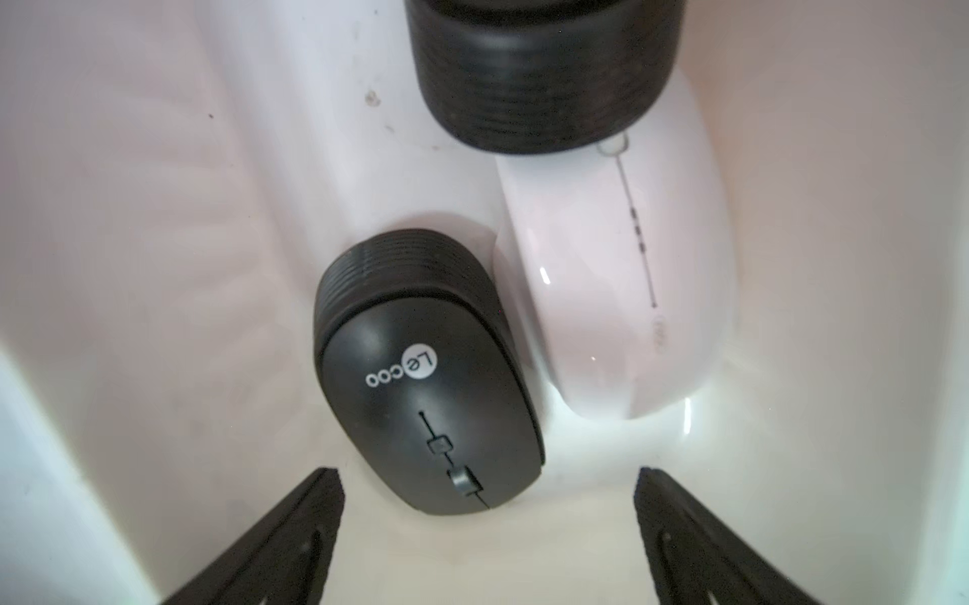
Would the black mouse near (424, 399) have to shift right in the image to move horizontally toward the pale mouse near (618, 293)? yes
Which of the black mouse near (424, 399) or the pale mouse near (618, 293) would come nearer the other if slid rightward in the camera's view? the black mouse
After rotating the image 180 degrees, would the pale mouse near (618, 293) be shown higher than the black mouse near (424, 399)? no
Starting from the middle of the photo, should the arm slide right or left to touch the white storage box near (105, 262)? left
